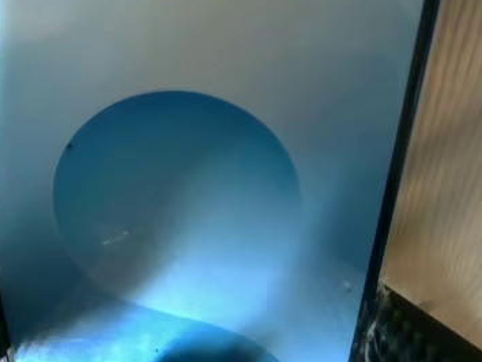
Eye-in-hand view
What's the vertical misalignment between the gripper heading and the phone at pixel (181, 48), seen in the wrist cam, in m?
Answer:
Up: 0.056 metres.
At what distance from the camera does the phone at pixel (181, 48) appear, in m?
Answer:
0.071 metres.
